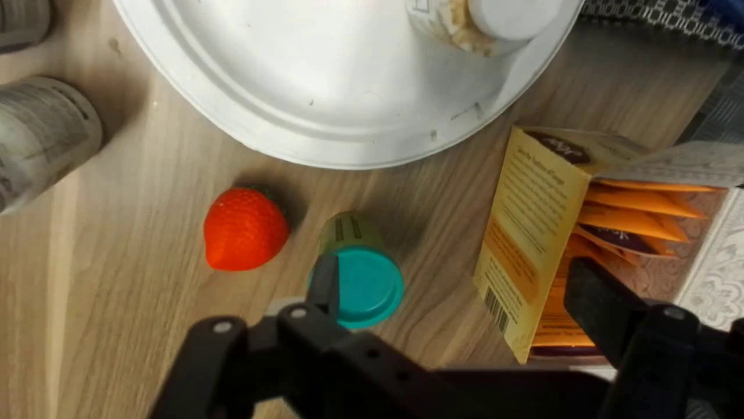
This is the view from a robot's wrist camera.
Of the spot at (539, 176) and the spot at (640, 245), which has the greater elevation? the spot at (640, 245)
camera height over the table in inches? approximately 9.1 in
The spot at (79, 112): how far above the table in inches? approximately 0.6 in
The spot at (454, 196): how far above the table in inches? approximately 0.0 in
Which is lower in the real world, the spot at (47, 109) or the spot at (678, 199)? the spot at (47, 109)
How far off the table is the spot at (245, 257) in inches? approximately 1.7 in
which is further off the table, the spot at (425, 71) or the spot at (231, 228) the spot at (231, 228)
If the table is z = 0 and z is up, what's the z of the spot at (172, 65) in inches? approximately 0.8 in
